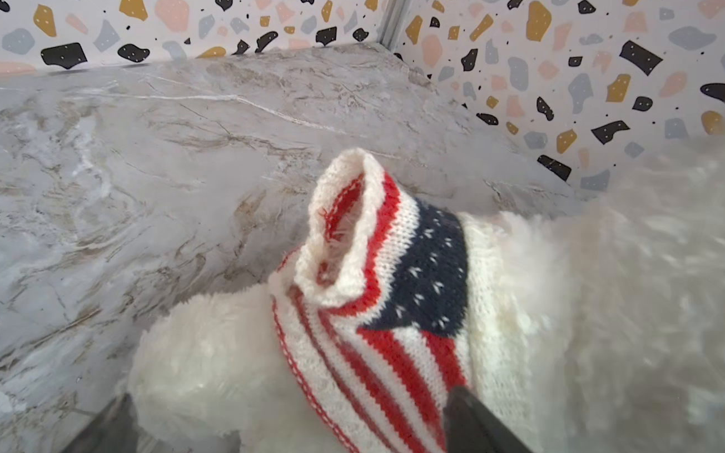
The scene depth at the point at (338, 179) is 0.145m.
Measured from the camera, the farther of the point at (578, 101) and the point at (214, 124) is the point at (578, 101).
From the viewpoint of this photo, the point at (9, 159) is 0.337m away.
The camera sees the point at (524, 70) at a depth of 0.736m.
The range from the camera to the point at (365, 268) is 0.131m.
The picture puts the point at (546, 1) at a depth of 0.684m.
